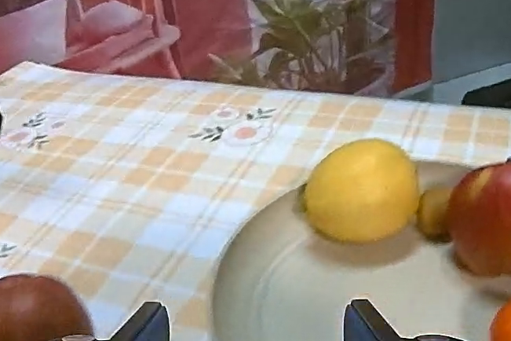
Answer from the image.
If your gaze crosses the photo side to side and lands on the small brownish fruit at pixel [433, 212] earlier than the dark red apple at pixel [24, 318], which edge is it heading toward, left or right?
Left
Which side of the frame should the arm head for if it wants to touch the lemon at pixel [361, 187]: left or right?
Right
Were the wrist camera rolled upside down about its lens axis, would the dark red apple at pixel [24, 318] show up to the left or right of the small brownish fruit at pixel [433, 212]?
Right
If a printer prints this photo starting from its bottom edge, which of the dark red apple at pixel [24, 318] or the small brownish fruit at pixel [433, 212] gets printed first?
The dark red apple
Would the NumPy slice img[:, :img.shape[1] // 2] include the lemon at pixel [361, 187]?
No
